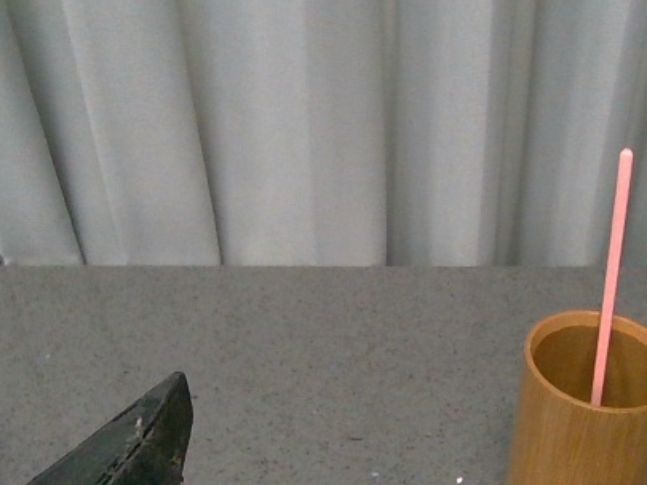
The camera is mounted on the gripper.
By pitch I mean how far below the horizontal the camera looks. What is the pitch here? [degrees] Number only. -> 30
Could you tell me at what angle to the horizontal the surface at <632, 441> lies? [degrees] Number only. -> 90
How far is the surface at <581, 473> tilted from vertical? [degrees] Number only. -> 1
